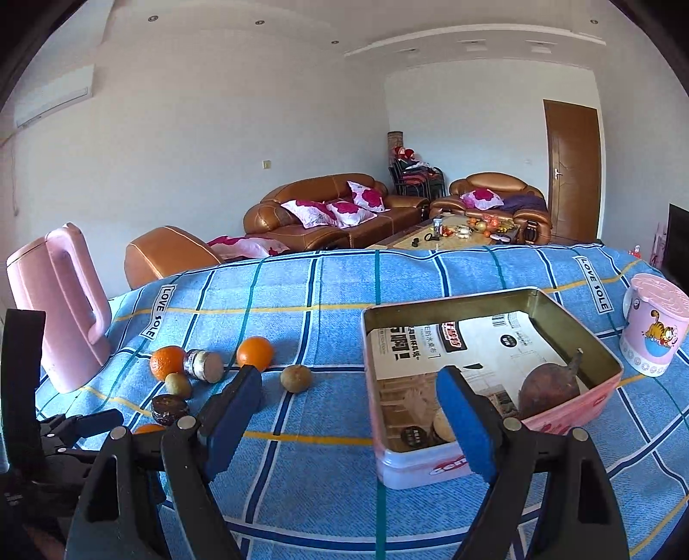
Looking through the camera, the surface at (339, 118) is about 10 ft away.
The photo places the surface at (364, 113) at a depth of 11 ft.
From where the picture was taken, the surface at (551, 205) is about 10 ft away.
Looking at the surface at (356, 110) and the surface at (522, 433), the camera sits closer to the surface at (522, 433).
Measured from the camera, the surface at (138, 229) is 5 ft away.
A straight line from the surface at (138, 229) to the surface at (356, 110) would be 11 ft long.
